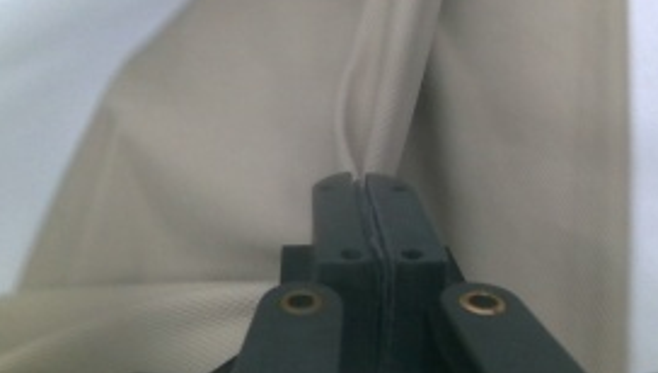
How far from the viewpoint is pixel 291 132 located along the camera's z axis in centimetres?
20.0

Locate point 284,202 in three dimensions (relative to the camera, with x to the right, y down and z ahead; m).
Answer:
(-0.016, 0.005, 0.181)

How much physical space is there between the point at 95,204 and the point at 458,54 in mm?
151

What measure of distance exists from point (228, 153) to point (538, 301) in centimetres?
11.8

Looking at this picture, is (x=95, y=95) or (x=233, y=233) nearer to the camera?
(x=233, y=233)

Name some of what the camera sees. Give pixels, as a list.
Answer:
- trousers (393, 78)

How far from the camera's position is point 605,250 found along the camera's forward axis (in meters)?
0.149

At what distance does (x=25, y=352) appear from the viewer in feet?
0.560

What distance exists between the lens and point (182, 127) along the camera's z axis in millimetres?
211

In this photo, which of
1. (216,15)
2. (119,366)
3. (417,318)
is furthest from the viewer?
(216,15)

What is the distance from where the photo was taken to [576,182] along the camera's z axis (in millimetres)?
158

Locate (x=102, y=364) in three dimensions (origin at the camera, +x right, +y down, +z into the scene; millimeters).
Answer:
(-73, 57, 166)

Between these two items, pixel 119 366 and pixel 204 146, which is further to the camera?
pixel 204 146

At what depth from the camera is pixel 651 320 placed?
139mm

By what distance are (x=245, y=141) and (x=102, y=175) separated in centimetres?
6.1

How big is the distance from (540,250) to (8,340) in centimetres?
17.4

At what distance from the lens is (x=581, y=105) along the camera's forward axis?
17.6cm

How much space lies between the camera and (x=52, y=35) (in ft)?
0.907
